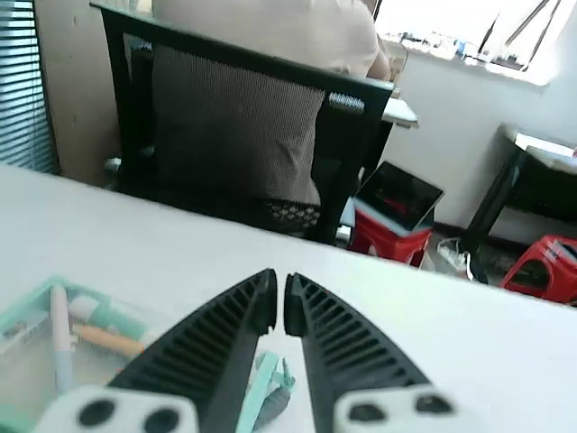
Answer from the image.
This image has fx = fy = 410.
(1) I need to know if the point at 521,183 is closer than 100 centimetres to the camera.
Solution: Nope
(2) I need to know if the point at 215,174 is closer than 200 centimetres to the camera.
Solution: Yep
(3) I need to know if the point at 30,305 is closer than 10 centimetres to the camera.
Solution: Nope
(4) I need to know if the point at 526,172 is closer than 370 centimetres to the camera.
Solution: Yep
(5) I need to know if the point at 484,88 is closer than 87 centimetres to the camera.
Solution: Nope
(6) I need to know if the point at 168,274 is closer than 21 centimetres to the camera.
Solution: Nope
